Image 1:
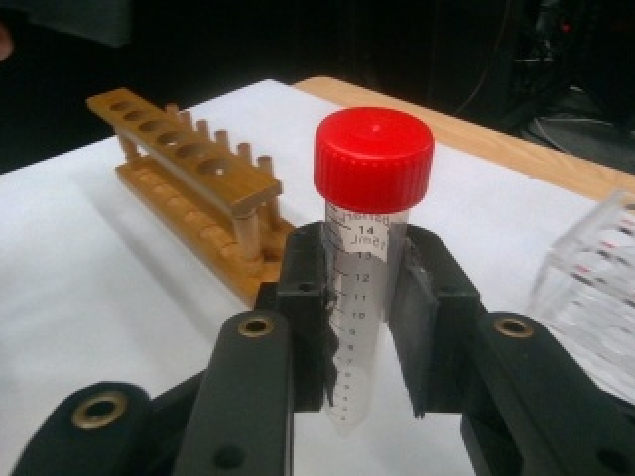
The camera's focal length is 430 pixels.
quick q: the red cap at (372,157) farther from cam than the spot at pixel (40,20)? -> No
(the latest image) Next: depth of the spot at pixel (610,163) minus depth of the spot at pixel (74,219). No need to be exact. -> Close to 114 cm.
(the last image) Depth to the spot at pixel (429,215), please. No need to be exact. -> Looks like 35 cm.
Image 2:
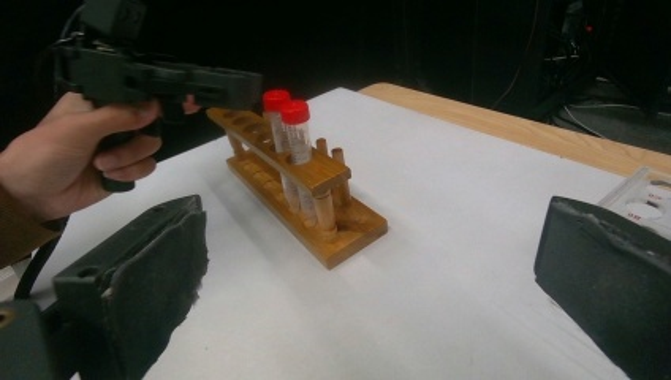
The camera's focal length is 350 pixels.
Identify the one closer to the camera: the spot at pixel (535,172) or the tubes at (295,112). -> The tubes at (295,112) is closer to the camera.
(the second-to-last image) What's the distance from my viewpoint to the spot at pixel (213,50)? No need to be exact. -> 117 cm, roughly.
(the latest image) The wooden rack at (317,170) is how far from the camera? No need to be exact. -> 26 cm.
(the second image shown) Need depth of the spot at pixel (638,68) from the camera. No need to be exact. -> The spot at pixel (638,68) sits about 140 cm away.
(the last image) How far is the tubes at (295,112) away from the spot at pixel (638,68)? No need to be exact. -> It comes to 177 cm.
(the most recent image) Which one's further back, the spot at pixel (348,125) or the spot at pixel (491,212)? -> The spot at pixel (348,125).
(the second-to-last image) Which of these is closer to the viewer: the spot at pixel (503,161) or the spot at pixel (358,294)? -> The spot at pixel (358,294) is the nearer one.
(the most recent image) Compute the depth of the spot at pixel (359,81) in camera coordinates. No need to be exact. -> The camera is 150 cm from the spot at pixel (359,81).
